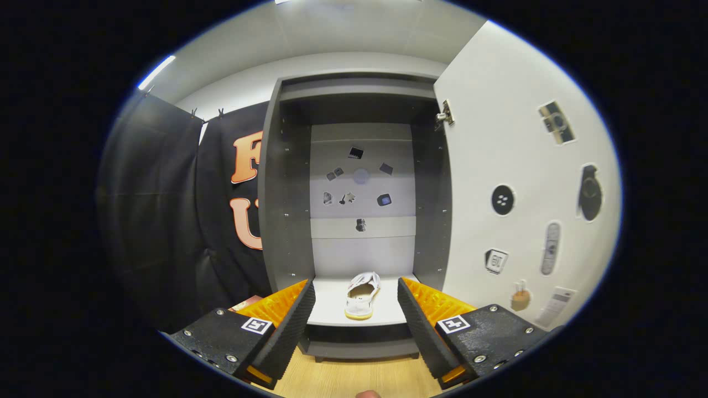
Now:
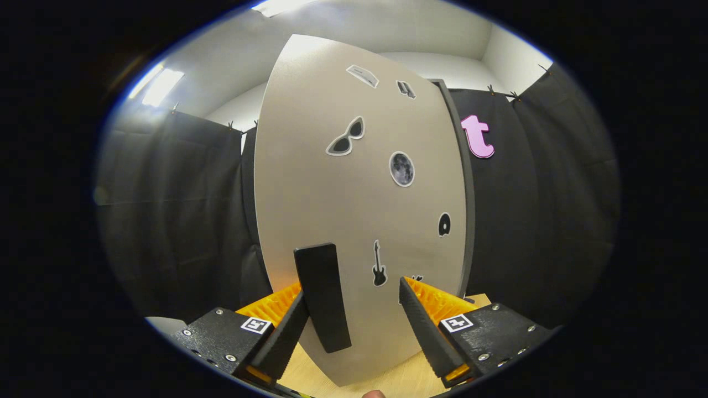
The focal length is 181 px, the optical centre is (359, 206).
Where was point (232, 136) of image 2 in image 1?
[192, 124]
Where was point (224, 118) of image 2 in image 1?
[191, 105]
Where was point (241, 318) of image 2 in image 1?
on the gripper
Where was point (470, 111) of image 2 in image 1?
hidden
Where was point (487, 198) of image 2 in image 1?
hidden
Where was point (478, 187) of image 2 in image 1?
hidden
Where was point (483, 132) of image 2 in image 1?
hidden
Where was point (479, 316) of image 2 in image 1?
on the gripper
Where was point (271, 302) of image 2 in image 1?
on the gripper
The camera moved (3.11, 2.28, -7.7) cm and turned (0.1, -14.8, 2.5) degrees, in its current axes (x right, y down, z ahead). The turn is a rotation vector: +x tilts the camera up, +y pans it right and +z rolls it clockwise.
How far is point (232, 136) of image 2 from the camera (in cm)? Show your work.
In image 1: (192, 124)
Lens distortion: too large to triangulate
Estimated depth ≈ 90.2 cm
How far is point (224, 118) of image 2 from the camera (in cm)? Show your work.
In image 1: (191, 105)
Lens distortion: too large to triangulate
Estimated depth ≈ 137.9 cm
